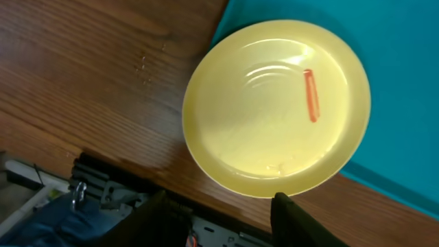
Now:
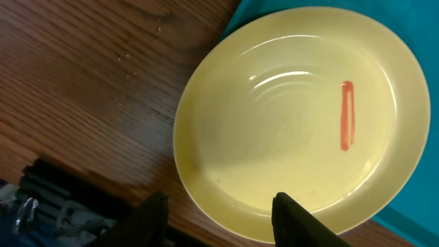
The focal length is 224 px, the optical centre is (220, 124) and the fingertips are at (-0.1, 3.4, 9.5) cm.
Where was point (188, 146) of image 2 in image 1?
[194, 129]
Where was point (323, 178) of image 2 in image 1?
[300, 145]
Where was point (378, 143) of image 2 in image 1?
[338, 115]
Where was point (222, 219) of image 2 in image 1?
[227, 183]
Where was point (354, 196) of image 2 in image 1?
[326, 157]
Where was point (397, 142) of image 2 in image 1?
[352, 113]
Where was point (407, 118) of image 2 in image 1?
[357, 95]
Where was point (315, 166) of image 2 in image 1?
[292, 136]
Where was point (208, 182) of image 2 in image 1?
[212, 156]
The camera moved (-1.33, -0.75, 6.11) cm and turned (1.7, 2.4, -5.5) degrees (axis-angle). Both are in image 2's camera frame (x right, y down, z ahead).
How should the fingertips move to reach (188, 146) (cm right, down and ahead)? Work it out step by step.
Same point in image 1: (194, 129)
Lens distortion: small
With the camera's turn undone = (194, 129) rotated by (-1.7, -2.4, 5.5) degrees = (184, 133)
Disparity in y = 133 − 146 = -13 px
Pixels from centre = 133 − 124 = 9 px
Depth = (focal length × move down − pixels from centre × move ahead) / disparity = (224 × (-0.75) − 9 × 6.11) / (-13) = (-168 − 54.99) / (-13) = -222.99 / (-13) = 17.2 cm
Right of the camera = (x − centre x) × depth / focal length = (188 − 220) × 17.2 / 224 = -2.5 cm
Down from the camera = (y − centre y) × depth / focal length = (146 − 124) × 17.2 / 224 = 1.7 cm
Offset = (right, down, depth) − fingertips = (-2.5, 1.7, 17.2) − (-0.1, 3.4, 9.5) = (-2.4, -1.7, 7.7) cm
Is that point where the fingertips would close? no
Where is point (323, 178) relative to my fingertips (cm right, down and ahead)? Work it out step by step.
Same point in image 1: (300, 145)
Lens distortion: small
With the camera's turn undone = (300, 145) rotated by (-1.7, -2.4, 5.5) degrees = (287, 158)
Disparity in x = 287 − 323 = -36 px
Pixels from centre = 287 − 220 = 67 px
Depth = (focal length × move right − pixels from centre × move ahead) / disparity = (224 × (-1.33) − 67 × 6.11) / (-36) = (-297.92 − 409.37) / (-36) = -707.29 / (-36) = 19.6 cm
Right of the camera = (x − centre x) × depth / focal length = (323 − 220) × 19.6 / 224 = 9.0 cm
Down from the camera = (y − centre y) × depth / focal length = (178 − 124) × 19.6 / 224 = 4.7 cm
Offset = (right, down, depth) − fingertips = (9.0, 4.7, 19.6) − (-0.1, 3.4, 9.5) = (9.1, 1.3, 10.1) cm
Is that point where the fingertips would close? no
